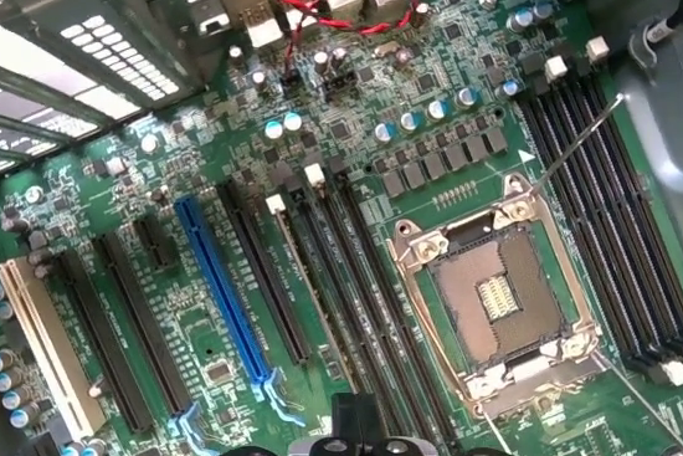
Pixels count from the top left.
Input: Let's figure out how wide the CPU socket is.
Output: 78 mm
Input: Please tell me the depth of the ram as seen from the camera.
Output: 229 mm
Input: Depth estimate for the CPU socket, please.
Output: 232 mm
